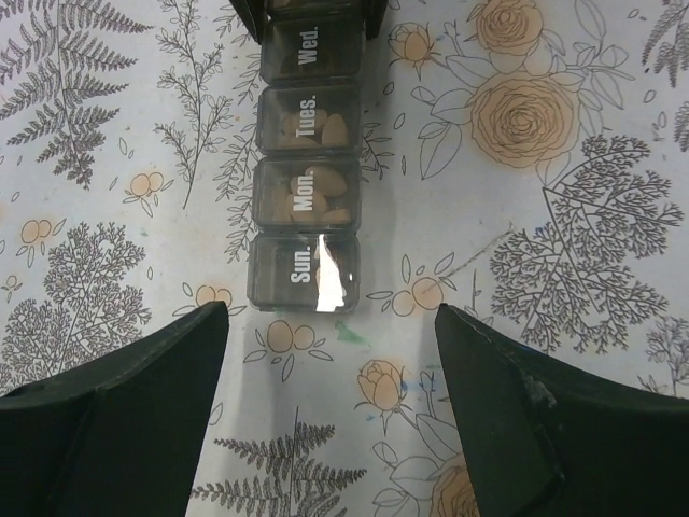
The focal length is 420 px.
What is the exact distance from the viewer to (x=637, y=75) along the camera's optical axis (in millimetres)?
159

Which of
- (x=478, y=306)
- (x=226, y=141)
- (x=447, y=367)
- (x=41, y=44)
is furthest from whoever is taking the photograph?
(x=41, y=44)

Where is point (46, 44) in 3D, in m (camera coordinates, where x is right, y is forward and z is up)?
(-0.145, 0.209, 0.109)

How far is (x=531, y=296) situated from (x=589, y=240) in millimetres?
30

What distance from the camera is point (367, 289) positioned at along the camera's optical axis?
16.6cm

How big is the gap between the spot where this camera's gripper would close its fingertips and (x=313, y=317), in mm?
21

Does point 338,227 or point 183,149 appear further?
point 183,149

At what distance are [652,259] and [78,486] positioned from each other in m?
0.180

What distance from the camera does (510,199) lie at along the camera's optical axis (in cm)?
16.1

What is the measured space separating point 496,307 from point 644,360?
5.2 cm

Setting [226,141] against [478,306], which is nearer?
[478,306]

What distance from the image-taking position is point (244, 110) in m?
0.185

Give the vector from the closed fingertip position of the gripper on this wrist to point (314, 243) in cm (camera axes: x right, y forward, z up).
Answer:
(-0.6, 0.1, 2.5)

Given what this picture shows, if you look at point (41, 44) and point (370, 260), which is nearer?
point (370, 260)

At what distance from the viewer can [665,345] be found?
0.145m

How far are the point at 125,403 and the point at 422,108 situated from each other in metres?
0.149

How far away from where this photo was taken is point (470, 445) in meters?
0.112

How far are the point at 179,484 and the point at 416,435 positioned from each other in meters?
0.087

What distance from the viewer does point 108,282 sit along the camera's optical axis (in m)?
0.186

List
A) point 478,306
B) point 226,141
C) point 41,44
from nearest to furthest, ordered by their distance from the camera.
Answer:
point 478,306 → point 226,141 → point 41,44

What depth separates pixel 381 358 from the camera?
0.531ft

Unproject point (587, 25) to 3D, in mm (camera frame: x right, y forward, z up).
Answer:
(99, 164, 93)

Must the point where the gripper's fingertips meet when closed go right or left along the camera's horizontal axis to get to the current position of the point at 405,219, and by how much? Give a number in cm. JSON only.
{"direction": "right", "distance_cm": 2.9}

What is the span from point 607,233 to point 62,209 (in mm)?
232

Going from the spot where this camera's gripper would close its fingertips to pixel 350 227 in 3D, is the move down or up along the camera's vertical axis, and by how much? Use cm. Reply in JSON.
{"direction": "up", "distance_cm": 3.0}

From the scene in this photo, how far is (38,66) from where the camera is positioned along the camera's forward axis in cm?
20.9

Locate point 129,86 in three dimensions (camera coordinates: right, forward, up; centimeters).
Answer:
(-9.8, 19.8, 8.3)
